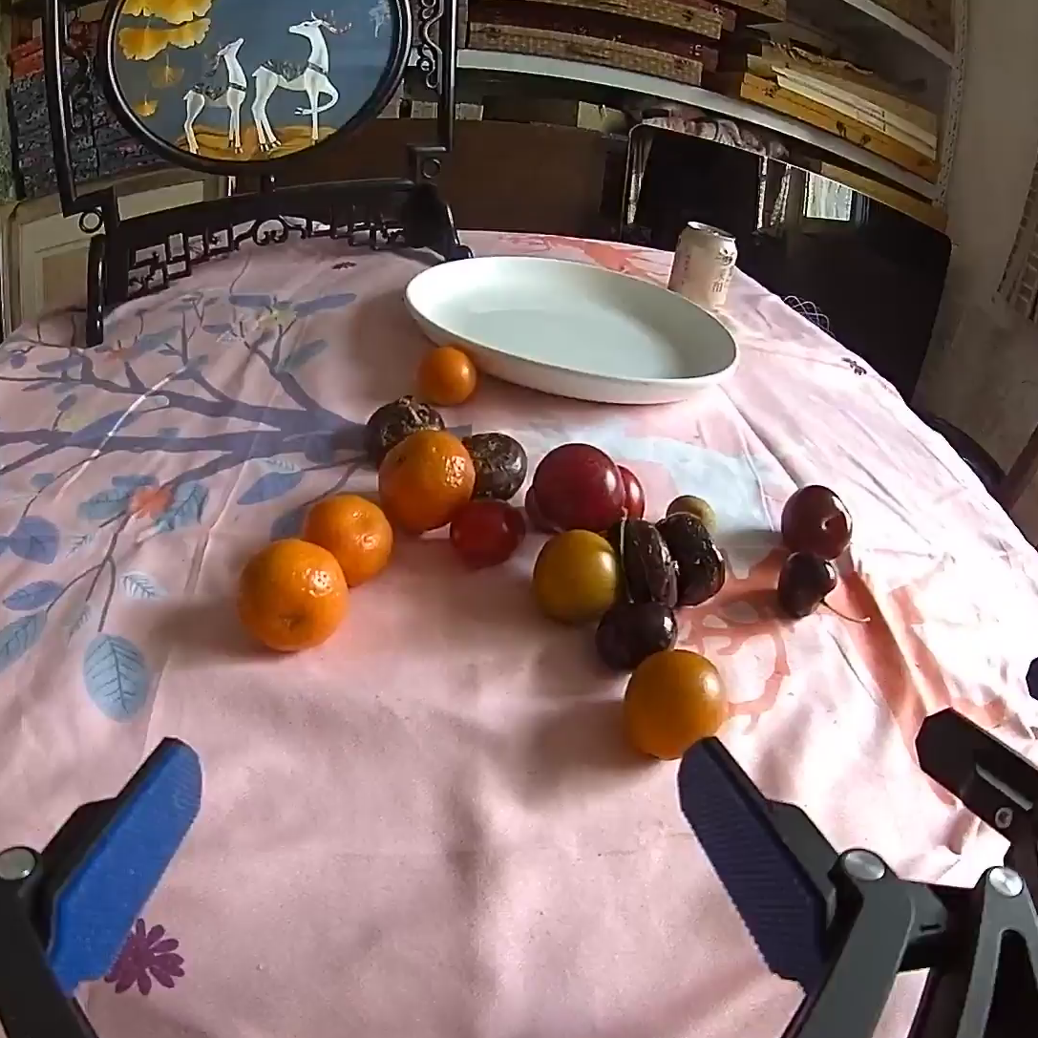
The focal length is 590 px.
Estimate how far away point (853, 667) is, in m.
0.219
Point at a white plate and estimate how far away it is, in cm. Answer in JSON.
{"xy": [557, 327], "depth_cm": 44.0}
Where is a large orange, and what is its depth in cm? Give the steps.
Pixel: (291, 594)
Endpoints: (253, 635), (332, 556)
Size in the image = √((332 − 253)² + (635 − 556)²) = 112 px
Actual size ≈ 4.0 cm
Distance = focal length × actual size ÷ size in the image = 590 × 4.0 ÷ 112 = 21.1 cm
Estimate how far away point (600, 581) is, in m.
0.215
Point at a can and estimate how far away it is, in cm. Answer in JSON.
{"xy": [705, 249], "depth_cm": 48.3}
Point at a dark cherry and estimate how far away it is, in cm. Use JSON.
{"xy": [816, 521], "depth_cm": 24.7}
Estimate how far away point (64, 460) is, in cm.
30.4
